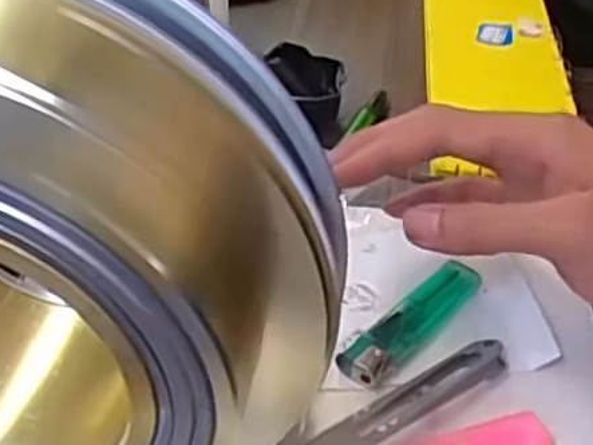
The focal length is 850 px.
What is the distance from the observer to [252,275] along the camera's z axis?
5.78 inches

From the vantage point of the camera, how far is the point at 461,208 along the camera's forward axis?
1.009 ft

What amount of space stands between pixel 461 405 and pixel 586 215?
3.45 inches

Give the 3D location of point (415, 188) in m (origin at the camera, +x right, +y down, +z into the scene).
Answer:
(0.053, -0.015, 0.374)

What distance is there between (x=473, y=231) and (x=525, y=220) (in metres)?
0.02

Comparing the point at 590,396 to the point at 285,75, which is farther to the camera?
the point at 285,75

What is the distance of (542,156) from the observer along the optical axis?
30.5 cm

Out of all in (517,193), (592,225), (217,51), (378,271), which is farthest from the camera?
(378,271)

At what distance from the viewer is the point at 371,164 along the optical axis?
33.0 centimetres

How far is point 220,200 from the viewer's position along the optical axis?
134 millimetres

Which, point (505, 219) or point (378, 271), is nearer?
point (505, 219)

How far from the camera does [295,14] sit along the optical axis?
0.62 metres

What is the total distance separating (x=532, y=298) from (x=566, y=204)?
8.1 centimetres

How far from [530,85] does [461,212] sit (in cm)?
24.7

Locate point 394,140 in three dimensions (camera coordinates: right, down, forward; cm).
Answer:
(3.8, -3.2, 32.9)

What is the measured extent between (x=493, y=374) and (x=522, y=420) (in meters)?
0.03

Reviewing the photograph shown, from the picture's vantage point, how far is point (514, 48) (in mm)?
536

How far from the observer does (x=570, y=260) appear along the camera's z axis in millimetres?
292

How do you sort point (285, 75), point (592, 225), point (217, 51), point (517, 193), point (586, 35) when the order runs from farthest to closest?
point (586, 35), point (285, 75), point (517, 193), point (592, 225), point (217, 51)

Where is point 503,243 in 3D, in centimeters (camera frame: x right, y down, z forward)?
(7.4, 0.7, 30.3)

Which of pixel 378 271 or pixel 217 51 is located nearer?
pixel 217 51

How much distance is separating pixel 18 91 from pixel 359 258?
0.30 m

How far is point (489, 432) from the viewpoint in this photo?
305mm
